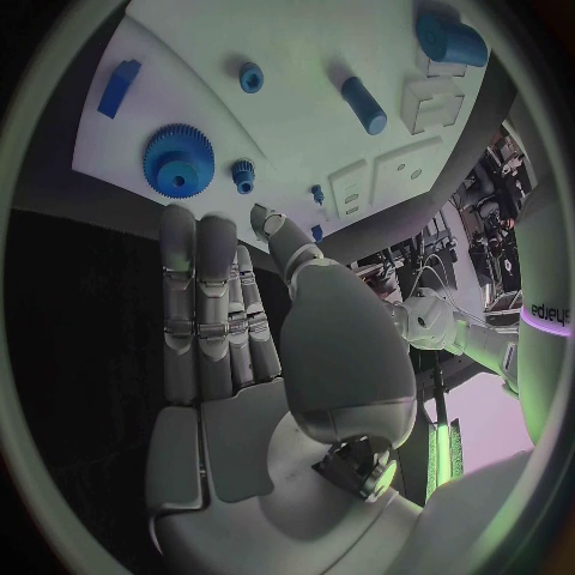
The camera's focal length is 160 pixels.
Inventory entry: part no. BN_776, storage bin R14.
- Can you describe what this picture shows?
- A grey robotic hand reaches toward a pale work surface holding several blue parts, including gears and cylinders, with robot equipment and cables in the background.
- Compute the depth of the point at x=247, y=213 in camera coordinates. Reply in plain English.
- It's 8.3 inches away.
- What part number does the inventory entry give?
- BN_776
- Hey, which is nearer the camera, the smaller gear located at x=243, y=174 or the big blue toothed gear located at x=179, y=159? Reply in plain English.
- Closer: the big blue toothed gear
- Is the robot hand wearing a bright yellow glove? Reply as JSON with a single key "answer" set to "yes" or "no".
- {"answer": "no"}
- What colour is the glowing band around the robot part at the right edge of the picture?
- Purple
